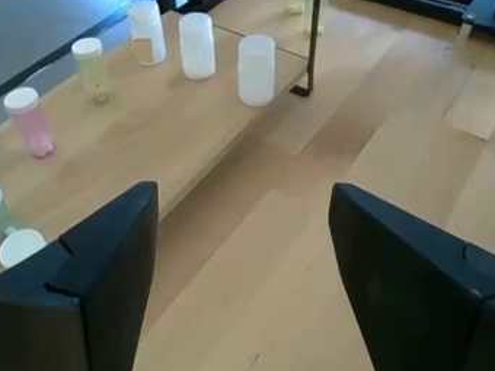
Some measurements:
Operator: With a gradient filter shading the upper part of the frame, which of the white cap at pixel (24, 242) or the pink bottle at pixel (24, 105) receives heavier shading?
Robot: the pink bottle
Operator: Of the gripper's left or right sides in the wrist camera view, which one has the white cap at pixel (24, 242)?
Robot: left
Operator: Suppose a check flags an error unless the white cap at pixel (24, 242) sits right of the gripper from the camera's view. Would the check pass?
Robot: no
Operator: The pink bottle at pixel (24, 105) lands on which side, left or right, if the image is flipped side-to-side?
Robot: right
Operator: Trimming the image upward from its lower edge, which of the pink bottle at pixel (24, 105) or the white cap at pixel (24, 242) is the first to be trimmed off?
Robot: the white cap
